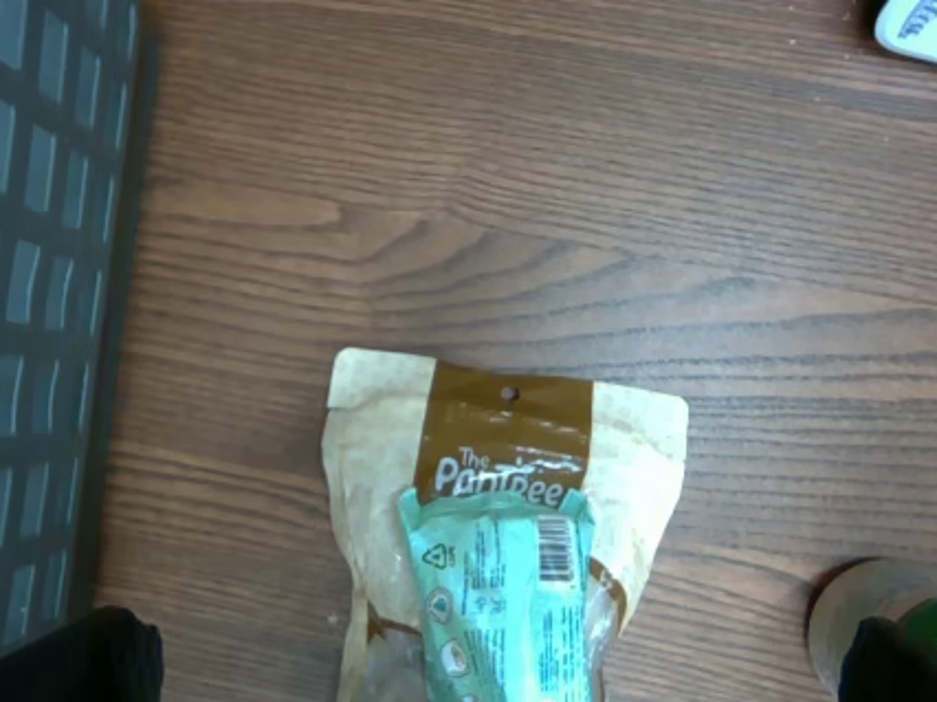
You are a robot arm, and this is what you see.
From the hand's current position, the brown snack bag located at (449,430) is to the left.
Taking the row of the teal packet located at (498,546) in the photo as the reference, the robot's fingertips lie below it.
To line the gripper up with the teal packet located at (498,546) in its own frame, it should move 2 mm right and 95 mm down.
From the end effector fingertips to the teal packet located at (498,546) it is 172 mm.
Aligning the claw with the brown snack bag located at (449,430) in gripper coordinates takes 17 mm left and 68 mm down.
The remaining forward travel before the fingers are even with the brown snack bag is 186 mm.
